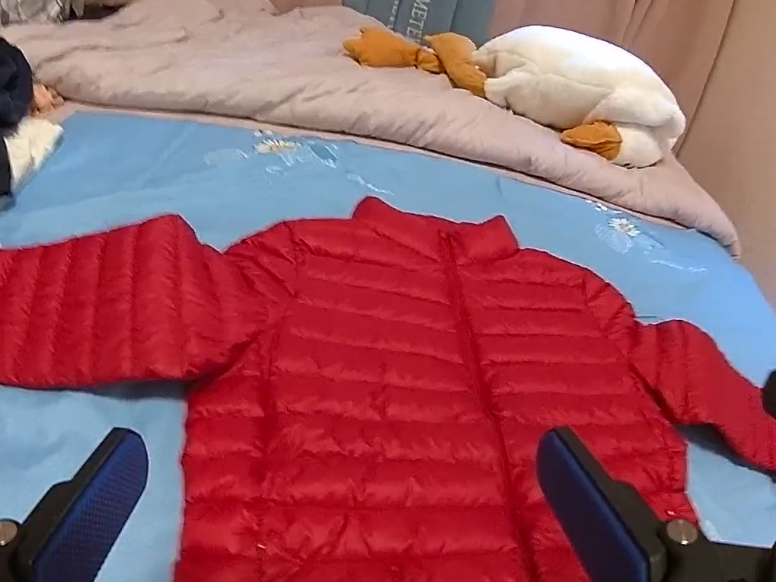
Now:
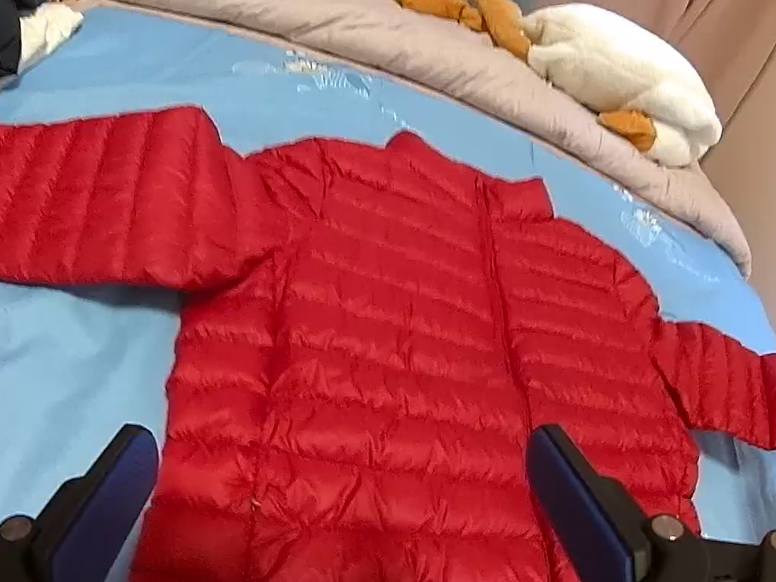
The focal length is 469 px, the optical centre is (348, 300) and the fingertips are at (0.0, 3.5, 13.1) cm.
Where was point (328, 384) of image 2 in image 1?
[313, 442]
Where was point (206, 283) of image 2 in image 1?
[202, 370]
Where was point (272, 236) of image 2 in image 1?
[253, 322]
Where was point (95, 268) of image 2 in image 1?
[108, 371]
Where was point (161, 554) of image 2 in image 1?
out of view
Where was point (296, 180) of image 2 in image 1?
[271, 266]
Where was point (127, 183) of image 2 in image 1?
[124, 294]
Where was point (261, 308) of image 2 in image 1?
[252, 386]
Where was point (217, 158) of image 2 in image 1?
[197, 260]
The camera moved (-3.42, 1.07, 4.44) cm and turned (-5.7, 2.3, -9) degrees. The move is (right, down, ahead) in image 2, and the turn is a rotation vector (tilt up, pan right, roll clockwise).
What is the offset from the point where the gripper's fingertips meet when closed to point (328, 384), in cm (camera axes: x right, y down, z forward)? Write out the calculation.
Match in image 1: (313, 442)
Lens distortion: small
Without the rotation = (313, 442) rotated by (5.7, -2.3, 9) degrees = (277, 385)
Shift in x = 277 - 328 = -51 px
Pixels from centre = 277 - 348 = -71 px
Depth = (focal length * move right - pixels from centre * move ahead) / shift = (469 * (-3.42) - (-71) * 4.44) / (-51) = (-1603.98 - (-315.24)) / (-51) = -1288.74 / (-51) = 25.3 cm
Right of the camera = (x - centre x) * depth / focal length = (328 - 348) * 25.3 / 469 = -1.1 cm
Down from the camera = (y - centre y) * depth / focal length = (384 - 300) * 25.3 / 469 = 4.5 cm
From the fingertips = (right, down, depth) - fingertips = (-1.1, 4.5, 25.3) - (0.0, 3.5, 13.1) = (-1.1, 1.0, 12.2) cm
If I closed now, would that point be between the fingertips? no
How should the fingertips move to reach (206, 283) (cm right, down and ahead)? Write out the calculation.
Match in image 1: (202, 370)
Lens distortion: too large to triangulate
Depth ≈ 26.0 cm
Right of the camera ≈ -8.1 cm
Down from the camera ≈ -1.0 cm
From the fingertips = (right, down, depth) - fingertips = (-8.1, -1.0, 26.0) - (0.0, 3.5, 13.1) = (-8.1, -4.5, 12.9) cm
If I closed now, would that point be between the fingertips? no
